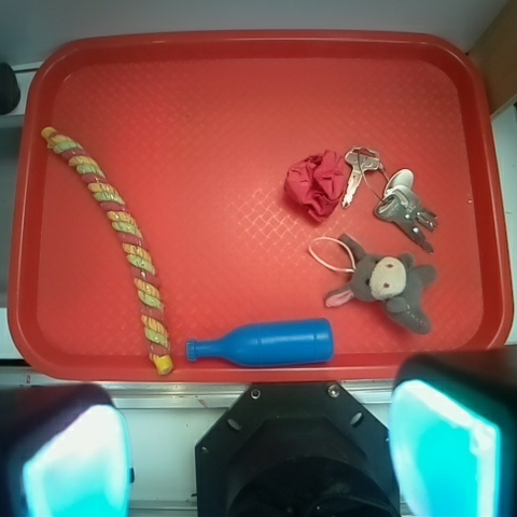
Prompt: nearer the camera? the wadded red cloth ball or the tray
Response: The wadded red cloth ball.

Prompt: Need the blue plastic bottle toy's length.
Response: Roughly 0.108 m.

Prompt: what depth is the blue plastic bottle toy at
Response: Roughly 0.255 m.

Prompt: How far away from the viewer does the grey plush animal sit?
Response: Roughly 0.266 m.

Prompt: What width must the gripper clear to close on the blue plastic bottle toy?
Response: Roughly 0.030 m.

